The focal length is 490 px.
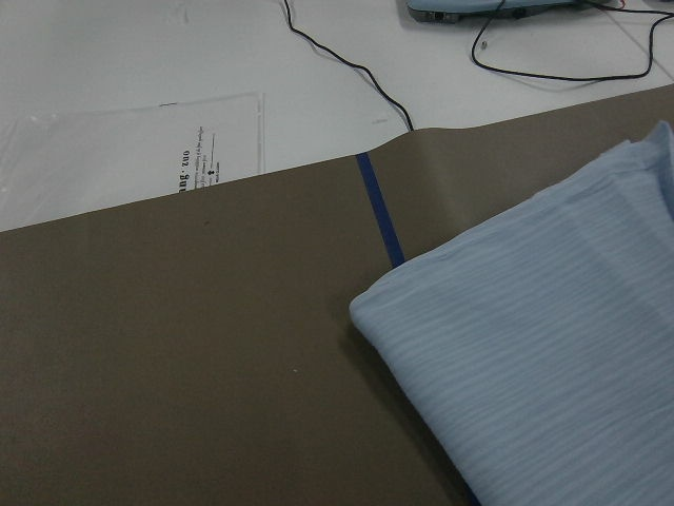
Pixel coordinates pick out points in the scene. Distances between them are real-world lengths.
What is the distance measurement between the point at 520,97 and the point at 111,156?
49.8 cm

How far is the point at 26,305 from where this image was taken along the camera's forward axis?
0.359 meters

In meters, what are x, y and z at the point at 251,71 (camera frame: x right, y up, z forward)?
(-0.117, 0.250, 0.665)

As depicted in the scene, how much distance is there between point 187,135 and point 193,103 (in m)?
0.061

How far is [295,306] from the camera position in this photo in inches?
13.28

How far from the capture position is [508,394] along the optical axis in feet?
0.949

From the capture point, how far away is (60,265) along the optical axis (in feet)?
1.237

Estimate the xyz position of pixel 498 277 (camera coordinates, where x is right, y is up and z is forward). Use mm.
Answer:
(110, -15, 334)

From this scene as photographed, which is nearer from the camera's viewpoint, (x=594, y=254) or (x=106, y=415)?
(x=106, y=415)

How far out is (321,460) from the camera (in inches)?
10.99

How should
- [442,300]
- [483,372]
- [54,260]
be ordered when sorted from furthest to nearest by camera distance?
[54,260]
[442,300]
[483,372]

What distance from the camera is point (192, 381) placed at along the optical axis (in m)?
0.313

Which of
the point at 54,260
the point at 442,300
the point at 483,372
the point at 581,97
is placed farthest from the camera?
the point at 581,97

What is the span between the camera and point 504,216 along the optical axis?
0.345m

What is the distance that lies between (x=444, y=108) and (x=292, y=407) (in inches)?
16.82

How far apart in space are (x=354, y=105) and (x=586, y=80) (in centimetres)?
28.4

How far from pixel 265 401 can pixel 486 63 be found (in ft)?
1.725

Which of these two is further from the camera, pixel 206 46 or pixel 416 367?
pixel 206 46

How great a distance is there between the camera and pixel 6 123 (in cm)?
64.5

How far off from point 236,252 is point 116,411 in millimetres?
133

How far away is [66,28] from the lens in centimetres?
77.4

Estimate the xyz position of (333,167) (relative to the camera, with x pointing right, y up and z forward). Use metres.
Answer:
(-0.003, 0.074, 0.407)

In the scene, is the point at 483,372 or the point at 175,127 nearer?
the point at 483,372
